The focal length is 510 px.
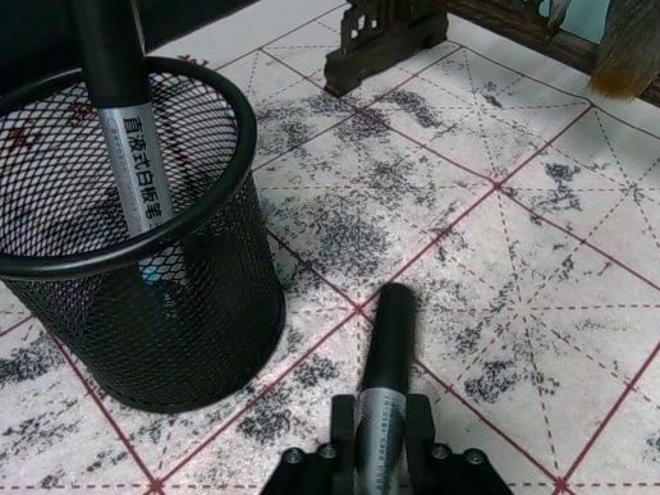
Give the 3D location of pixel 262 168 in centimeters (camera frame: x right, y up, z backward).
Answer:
(-3.5, 4.2, -27.2)

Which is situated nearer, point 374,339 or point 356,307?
point 374,339

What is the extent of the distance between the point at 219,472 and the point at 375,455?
0.06m

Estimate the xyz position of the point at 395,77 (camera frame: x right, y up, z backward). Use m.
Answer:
(0.042, 0.108, -0.319)

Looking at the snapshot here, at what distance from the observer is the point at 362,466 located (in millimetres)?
151

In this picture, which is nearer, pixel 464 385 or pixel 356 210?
pixel 464 385

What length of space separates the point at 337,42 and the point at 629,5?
0.21 meters

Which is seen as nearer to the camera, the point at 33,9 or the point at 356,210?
the point at 356,210

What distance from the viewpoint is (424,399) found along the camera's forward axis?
15.7cm

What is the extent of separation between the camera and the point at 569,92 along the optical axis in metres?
0.30

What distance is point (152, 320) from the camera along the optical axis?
0.478 ft

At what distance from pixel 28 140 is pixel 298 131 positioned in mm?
143

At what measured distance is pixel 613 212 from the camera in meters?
0.24

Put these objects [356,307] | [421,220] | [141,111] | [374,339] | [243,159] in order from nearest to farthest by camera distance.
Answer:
1. [243,159]
2. [141,111]
3. [374,339]
4. [356,307]
5. [421,220]

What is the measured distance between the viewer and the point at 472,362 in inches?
7.76

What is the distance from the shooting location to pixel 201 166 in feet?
0.66

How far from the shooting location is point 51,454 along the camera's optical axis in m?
0.18

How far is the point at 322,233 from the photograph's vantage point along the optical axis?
241 millimetres

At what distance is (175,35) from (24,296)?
281mm

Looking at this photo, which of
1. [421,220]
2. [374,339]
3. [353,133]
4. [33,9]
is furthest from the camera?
[33,9]

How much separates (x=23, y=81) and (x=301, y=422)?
28.9 cm

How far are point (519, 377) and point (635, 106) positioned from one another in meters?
0.20

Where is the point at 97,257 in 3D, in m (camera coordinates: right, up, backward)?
(-0.053, -0.002, -0.117)
